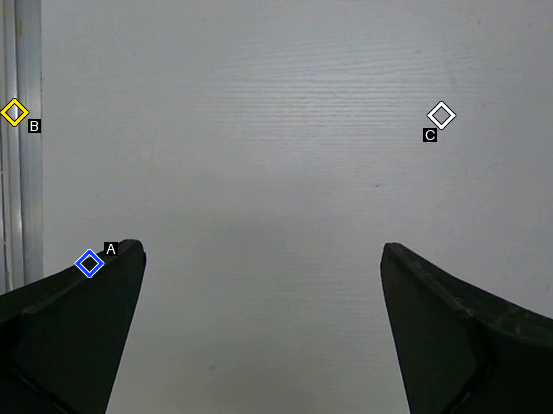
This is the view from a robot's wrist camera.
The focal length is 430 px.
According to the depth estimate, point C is 374 mm from the camera.
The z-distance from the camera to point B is 396 mm.
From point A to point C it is 335 mm.
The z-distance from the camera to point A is 120 mm.
